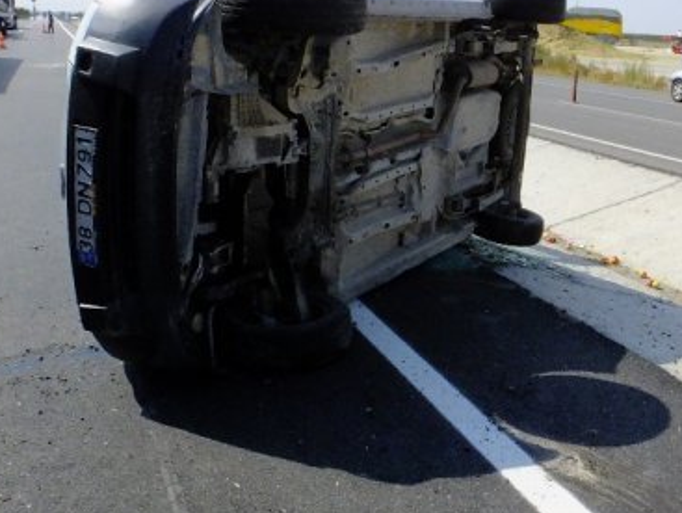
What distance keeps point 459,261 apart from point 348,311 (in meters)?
2.11

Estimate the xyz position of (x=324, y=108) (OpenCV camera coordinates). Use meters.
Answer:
(-0.07, -0.68, 4.02)

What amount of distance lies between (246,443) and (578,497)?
51.7 inches

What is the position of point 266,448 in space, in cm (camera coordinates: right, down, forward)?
(-28, 75, 353)

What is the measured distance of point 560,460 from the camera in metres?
3.43

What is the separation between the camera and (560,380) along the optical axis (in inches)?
165

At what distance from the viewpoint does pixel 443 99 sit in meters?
5.06

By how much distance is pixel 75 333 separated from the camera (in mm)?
4837

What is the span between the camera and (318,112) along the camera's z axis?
400 cm

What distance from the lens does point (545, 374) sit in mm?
4241

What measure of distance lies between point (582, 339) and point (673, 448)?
4.07 feet

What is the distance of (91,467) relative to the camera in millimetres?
3432

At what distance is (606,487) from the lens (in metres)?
3.23

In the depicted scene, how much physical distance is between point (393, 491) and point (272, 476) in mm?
457

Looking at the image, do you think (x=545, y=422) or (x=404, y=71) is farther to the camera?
(x=404, y=71)

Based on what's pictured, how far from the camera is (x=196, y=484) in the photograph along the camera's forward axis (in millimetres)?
3299

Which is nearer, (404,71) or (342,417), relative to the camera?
(342,417)

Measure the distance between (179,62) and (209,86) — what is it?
0.18 meters

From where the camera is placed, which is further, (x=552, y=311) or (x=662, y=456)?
(x=552, y=311)

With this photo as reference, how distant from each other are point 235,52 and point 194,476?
168 centimetres

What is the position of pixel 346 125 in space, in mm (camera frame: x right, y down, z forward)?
(29, -646, 4277)
